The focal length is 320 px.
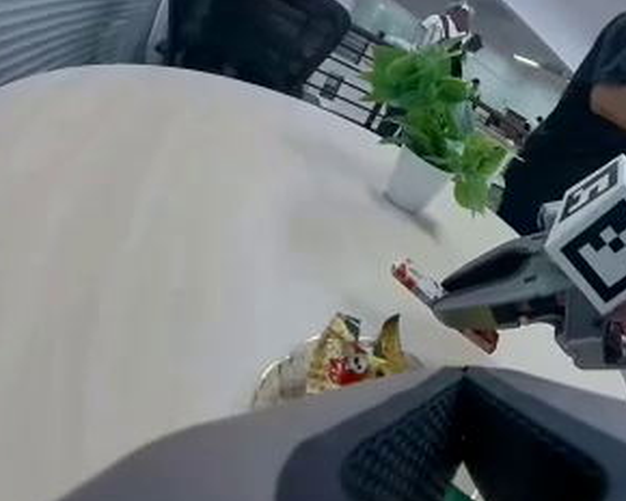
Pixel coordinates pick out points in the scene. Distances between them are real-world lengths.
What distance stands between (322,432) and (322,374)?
13.5cm

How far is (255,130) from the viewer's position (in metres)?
0.571

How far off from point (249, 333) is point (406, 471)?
20.7cm

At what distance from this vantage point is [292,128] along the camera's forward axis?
25.16 inches

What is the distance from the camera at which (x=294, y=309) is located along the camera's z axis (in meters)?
0.306

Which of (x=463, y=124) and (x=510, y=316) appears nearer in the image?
(x=510, y=316)

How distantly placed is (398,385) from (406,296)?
27.8 cm

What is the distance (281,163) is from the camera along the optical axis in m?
0.514

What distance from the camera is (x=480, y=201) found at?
0.468 meters

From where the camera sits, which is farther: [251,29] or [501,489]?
[251,29]

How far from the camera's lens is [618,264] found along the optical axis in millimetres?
137

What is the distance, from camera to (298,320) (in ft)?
0.979

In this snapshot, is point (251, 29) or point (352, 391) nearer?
point (352, 391)

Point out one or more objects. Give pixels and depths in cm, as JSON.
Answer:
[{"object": "bowl", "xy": [290, 372], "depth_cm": 22.6}]

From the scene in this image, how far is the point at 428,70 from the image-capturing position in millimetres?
391

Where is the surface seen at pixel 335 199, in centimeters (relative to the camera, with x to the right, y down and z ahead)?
(3.1, -7.4, 48.8)

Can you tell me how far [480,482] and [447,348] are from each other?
243mm

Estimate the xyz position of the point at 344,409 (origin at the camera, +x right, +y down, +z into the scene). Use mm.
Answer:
(6, 43, 87)
